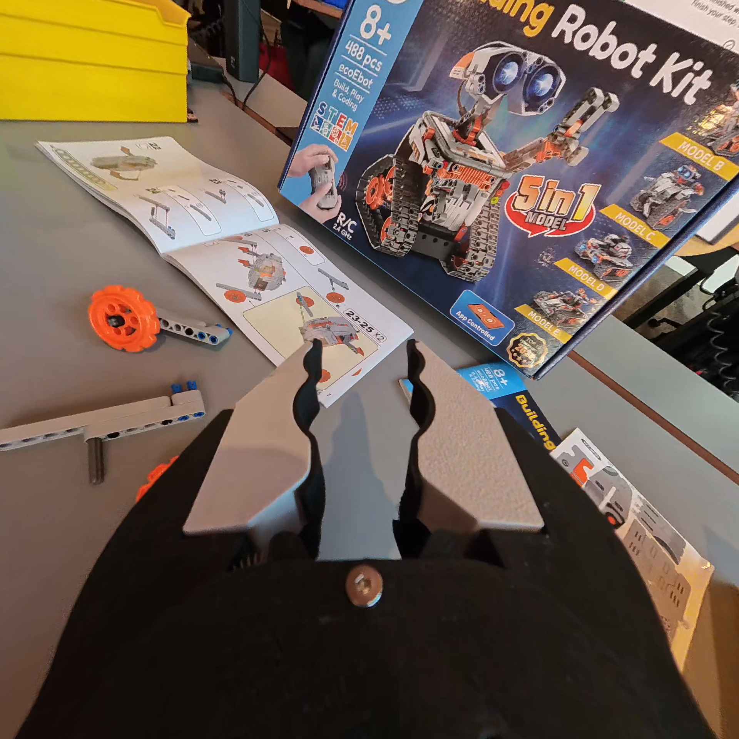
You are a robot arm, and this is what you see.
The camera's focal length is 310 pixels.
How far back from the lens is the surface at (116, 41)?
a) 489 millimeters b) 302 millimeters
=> b) 302 millimeters
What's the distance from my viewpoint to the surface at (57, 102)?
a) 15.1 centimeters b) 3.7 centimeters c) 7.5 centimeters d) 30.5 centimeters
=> d) 30.5 centimeters
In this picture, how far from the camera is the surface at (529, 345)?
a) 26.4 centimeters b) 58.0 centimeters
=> a) 26.4 centimeters
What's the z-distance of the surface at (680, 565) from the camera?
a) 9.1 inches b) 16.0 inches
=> a) 9.1 inches
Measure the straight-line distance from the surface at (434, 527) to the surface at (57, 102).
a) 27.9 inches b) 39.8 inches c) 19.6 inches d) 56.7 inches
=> c) 19.6 inches
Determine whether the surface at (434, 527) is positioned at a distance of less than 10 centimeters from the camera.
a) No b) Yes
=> b) Yes
